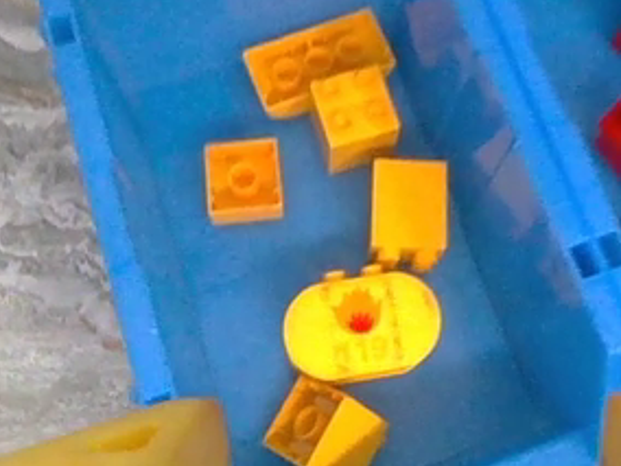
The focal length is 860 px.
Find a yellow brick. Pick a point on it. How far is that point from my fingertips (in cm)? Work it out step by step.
Where the fingertips would meet: pixel (412, 444), depth ≈ 9.3 cm
Yellow brick: pixel (412, 187), depth ≈ 36.9 cm
Forward = object depth - fingertip depth = 36.9 - 9.3 = 27.6 cm
Right of the fingertips ≈ 0.4 cm
Down from the fingertips ≈ -0.7 cm
Distance = √(forward² + right² + down²) = √(27.6² + 0.4² + (-0.7)²) = 27.6 cm
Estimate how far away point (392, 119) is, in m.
0.373
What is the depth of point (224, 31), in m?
0.387
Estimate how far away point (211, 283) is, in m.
0.378
